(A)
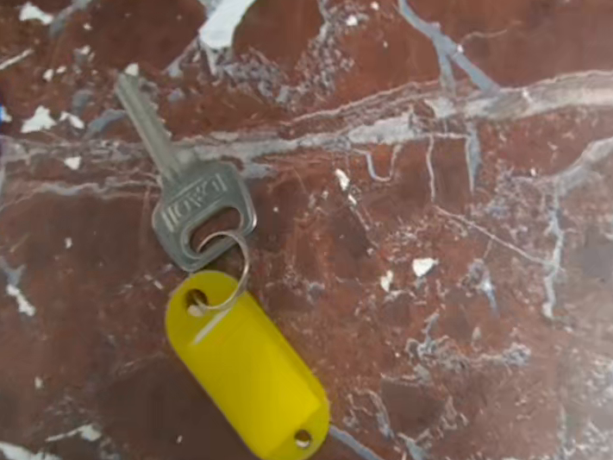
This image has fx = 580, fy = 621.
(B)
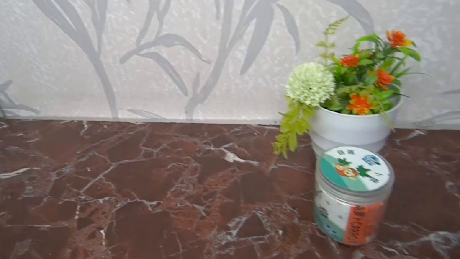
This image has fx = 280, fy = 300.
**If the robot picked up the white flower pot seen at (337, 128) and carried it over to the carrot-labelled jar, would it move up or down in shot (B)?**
down

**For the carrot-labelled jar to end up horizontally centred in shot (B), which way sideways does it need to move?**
left

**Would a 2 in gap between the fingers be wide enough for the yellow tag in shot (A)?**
Yes

